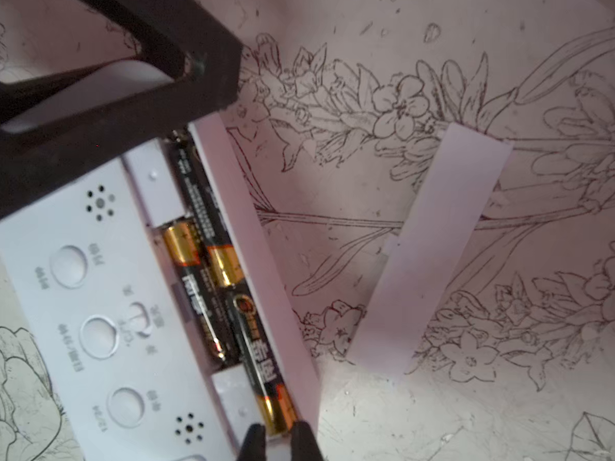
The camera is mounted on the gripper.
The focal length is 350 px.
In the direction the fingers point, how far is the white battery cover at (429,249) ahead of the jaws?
57 mm
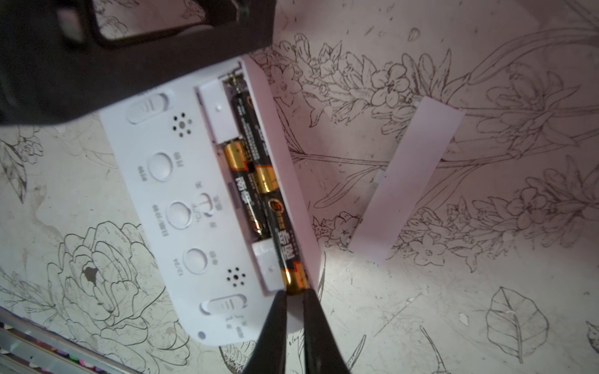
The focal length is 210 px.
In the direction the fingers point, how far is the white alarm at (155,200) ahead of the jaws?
24 mm
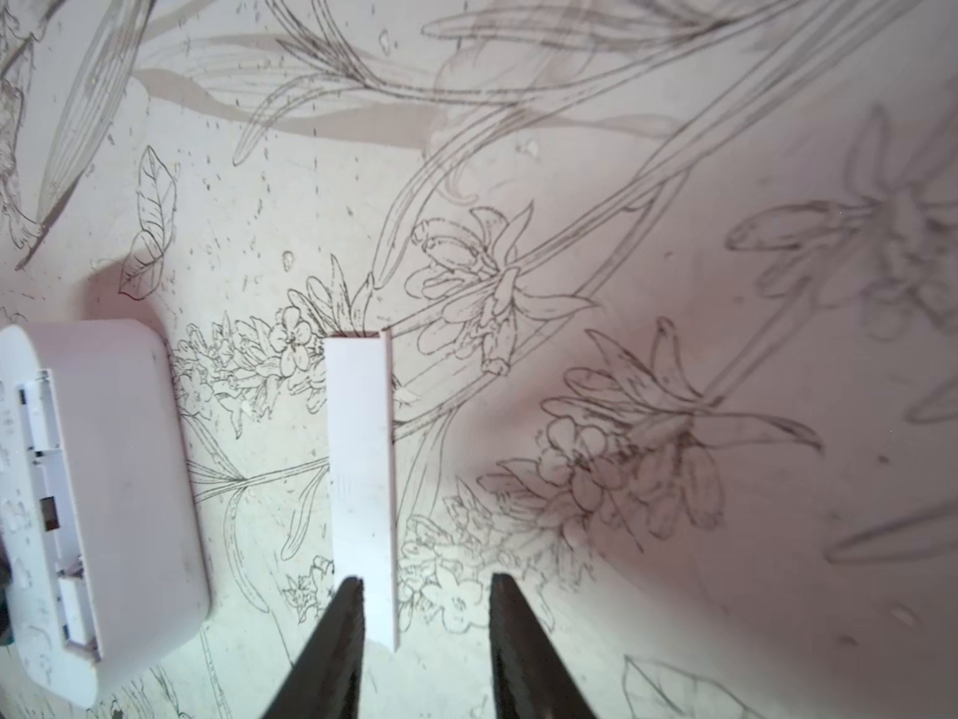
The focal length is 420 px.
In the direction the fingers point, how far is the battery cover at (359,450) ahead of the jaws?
48 mm
